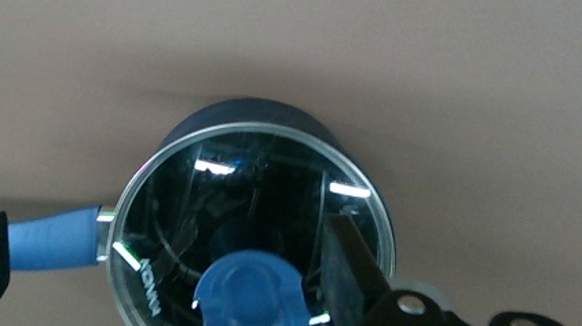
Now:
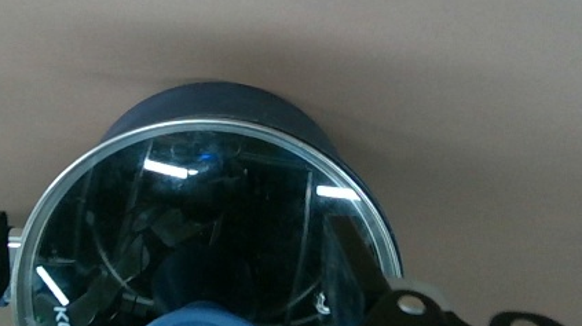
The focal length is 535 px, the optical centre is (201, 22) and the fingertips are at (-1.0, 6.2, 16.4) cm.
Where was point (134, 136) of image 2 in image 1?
[196, 136]
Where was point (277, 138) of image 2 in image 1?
[305, 138]
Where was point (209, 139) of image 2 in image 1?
[253, 138]
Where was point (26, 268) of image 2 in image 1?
[117, 235]
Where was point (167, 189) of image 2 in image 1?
[219, 176]
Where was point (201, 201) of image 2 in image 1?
[242, 184]
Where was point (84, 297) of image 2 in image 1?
[156, 262]
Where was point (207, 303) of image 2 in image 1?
[254, 249]
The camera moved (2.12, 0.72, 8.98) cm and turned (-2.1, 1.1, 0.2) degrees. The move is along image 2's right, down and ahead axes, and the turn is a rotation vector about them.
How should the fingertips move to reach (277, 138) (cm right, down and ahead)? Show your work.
Same point in image 1: (305, 138)
Lens distortion: small
Corrected for the turn = (305, 138) rotated by (2.1, -1.1, -0.2) degrees = (294, 117)
Disparity in y = 117 - 138 = -21 px
Pixels from centre = 117 - 22 = 95 px
Depth = (focal length * move down - pixels from centre * move ahead) / disparity = (535 * 0.72 - 95 * 8.98) / (-21) = (385.2 - 853.1) / (-21) = -467.9 / (-21) = 22.3 cm
Right of the camera = (x - centre x) * depth / focal length = (277 - 201) * 22.3 / 535 = 3.2 cm
Down from the camera = (y - centre y) * depth / focal length = (138 - 22) * 22.3 / 535 = 4.8 cm
Offset = (right, down, depth) - fingertips = (3.2, 4.8, 22.3) - (-1.0, 6.2, 16.4) = (4.2, -1.4, 5.9) cm
Between the fingers? no
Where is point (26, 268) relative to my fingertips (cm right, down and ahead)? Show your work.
Same point in image 1: (117, 235)
Lens distortion: small
Corrected for the turn = (117, 235) rotated by (2.1, -1.1, -0.2) degrees = (108, 214)
Disparity in x = 108 - 26 = 82 px
Pixels from centre = 108 - 201 = -93 px
Depth = (focal length * move right - pixels from centre * move ahead) / disparity = (535 * 2.12 - (-93) * 8.98) / 82 = (1134.2 - (-835.14)) / 82 = 1969.34 / 82 = 24.0 cm
Right of the camera = (x - centre x) * depth / focal length = (26 - 201) * 24.0 / 535 = -7.9 cm
Down from the camera = (y - centre y) * depth / focal length = (268 - 22) * 24.0 / 535 = 11.0 cm
Offset = (right, down, depth) - fingertips = (-7.9, 11.0, 24.0) - (-1.0, 6.2, 16.4) = (-6.9, 4.8, 7.6) cm
Between the fingers? no
